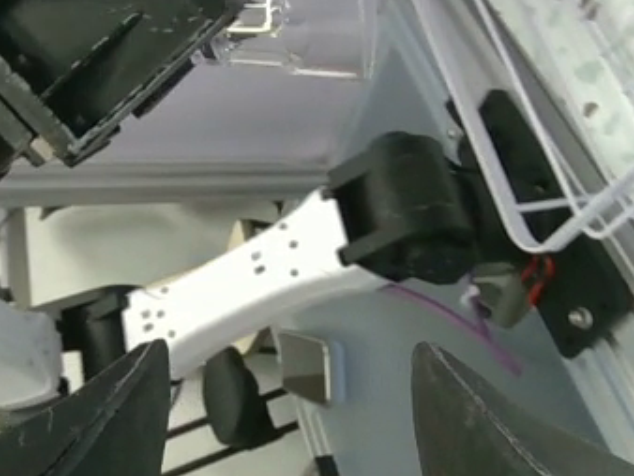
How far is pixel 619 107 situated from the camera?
455 millimetres

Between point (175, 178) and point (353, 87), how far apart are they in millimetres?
213

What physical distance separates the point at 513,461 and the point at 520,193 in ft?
1.40

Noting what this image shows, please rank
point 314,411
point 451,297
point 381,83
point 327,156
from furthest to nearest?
point 314,411, point 327,156, point 381,83, point 451,297

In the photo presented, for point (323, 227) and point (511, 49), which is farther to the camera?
point (511, 49)

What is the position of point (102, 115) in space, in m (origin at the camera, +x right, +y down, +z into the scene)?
(-0.081, -0.046, 0.279)

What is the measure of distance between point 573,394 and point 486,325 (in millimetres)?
102

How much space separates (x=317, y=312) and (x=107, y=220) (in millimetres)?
2180

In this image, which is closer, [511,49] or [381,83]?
[511,49]

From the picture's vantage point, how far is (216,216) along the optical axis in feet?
10.05

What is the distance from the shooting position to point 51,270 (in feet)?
8.87

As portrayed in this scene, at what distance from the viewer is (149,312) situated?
1.727 ft

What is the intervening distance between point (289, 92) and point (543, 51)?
314mm

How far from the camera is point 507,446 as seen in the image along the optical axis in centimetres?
8.8

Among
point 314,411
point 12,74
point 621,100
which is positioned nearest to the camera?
point 12,74

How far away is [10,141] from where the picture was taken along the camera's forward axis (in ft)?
0.92

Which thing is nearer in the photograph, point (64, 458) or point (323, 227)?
point (64, 458)

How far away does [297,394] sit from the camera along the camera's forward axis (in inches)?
34.91

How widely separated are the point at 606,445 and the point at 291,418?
1803 millimetres

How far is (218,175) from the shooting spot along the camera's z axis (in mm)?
808

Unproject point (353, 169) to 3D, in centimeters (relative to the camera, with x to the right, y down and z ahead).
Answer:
(2.2, -4.2, 46.3)

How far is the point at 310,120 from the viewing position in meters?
0.81

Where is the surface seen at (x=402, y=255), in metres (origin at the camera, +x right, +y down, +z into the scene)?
(0.051, 0.011, 0.445)
